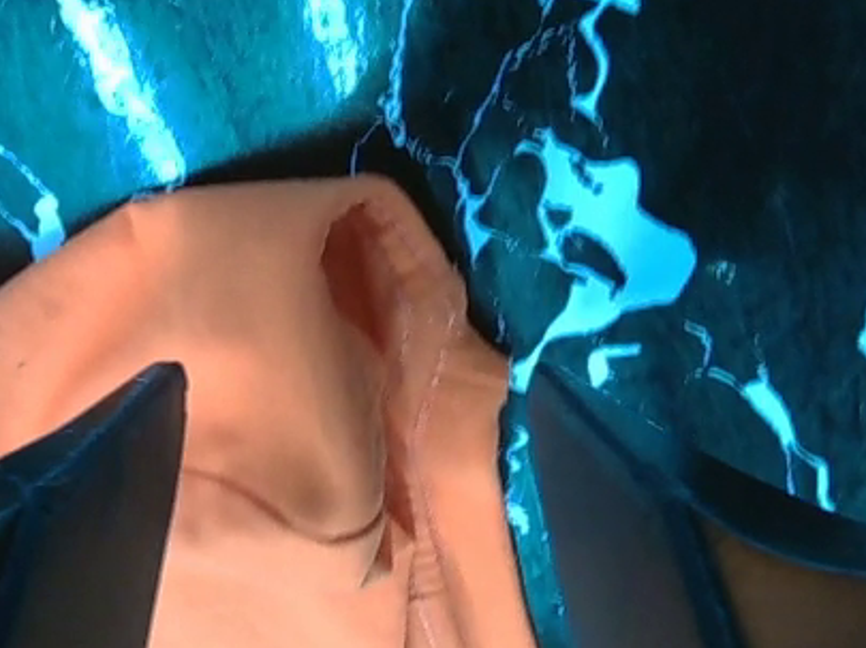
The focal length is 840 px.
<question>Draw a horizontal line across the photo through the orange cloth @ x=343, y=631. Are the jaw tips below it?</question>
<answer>no</answer>
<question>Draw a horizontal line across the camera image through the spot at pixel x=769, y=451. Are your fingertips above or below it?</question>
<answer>above</answer>
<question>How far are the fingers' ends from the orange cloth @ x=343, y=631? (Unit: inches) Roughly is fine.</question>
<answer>about 4 inches</answer>
